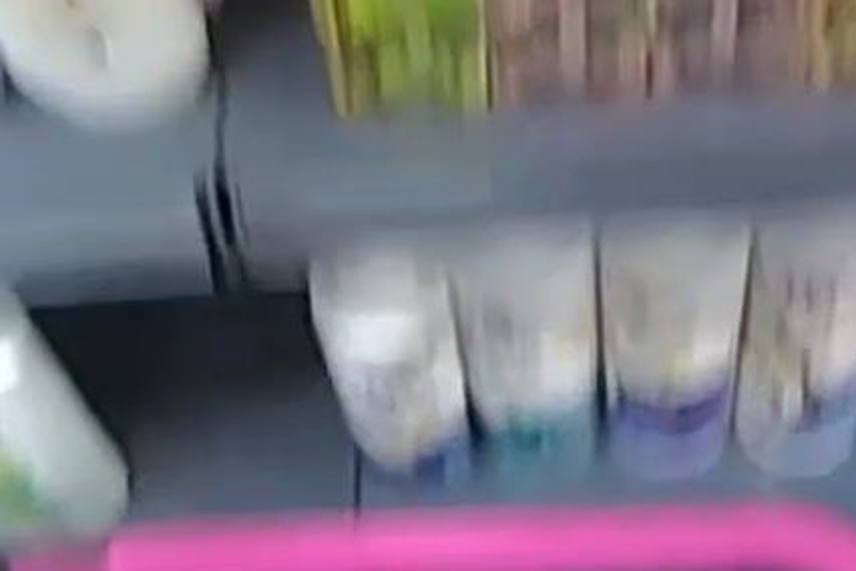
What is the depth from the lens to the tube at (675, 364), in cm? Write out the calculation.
Edge pixels: (673, 219), (673, 478)
True span across the view ≈ 13.8 cm
Apparent span = 478 - 219 = 259 px
Focal length ≈ 1530 px
Depth = focal length × true span / apparent span = 1530 × 13.8 / 259 = 81.5 cm
